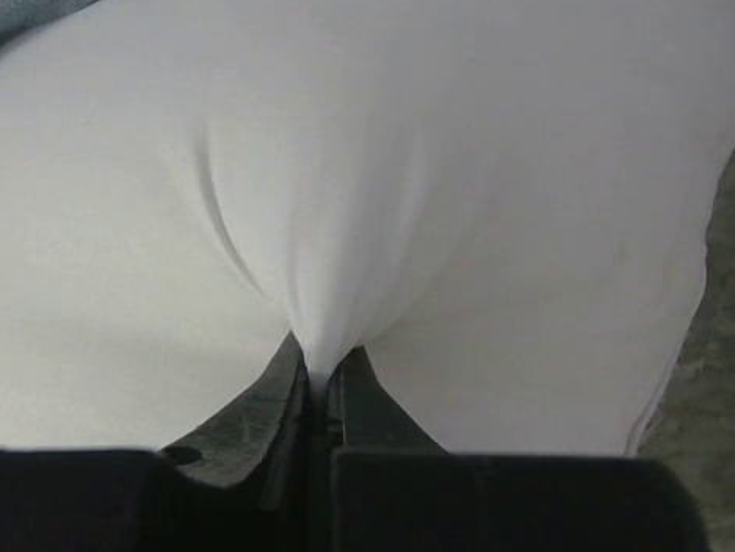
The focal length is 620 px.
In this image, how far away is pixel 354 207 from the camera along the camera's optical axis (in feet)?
0.470

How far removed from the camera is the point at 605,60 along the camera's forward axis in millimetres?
162

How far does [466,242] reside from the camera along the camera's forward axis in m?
0.158

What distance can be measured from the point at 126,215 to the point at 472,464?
0.495 ft

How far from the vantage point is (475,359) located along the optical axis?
16.5 cm

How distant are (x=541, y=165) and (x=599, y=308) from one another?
4.3 cm

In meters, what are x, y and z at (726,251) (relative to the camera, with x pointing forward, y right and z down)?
(0.261, 0.151, -0.010)

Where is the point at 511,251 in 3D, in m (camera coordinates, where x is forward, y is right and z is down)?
(0.161, 0.037, -0.006)

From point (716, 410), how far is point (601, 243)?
15.0 cm

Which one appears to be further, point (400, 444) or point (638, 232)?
point (638, 232)

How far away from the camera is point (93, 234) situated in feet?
0.552

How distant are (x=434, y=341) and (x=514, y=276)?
0.027m

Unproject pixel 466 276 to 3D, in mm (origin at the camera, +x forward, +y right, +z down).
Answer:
(160, 25, 0)

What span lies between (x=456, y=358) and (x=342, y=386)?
0.223 ft

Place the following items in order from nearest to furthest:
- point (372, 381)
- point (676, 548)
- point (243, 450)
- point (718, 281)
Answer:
1. point (676, 548)
2. point (243, 450)
3. point (372, 381)
4. point (718, 281)

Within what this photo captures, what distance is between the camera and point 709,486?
0.890 feet

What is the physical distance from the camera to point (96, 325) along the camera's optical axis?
0.563 feet

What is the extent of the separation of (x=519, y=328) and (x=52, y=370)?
13.3 centimetres

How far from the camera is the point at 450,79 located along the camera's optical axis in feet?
0.507

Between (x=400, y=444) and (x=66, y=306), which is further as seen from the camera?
(x=66, y=306)

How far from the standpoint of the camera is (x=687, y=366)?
273 millimetres

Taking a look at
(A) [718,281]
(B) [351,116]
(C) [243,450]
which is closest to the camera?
(C) [243,450]
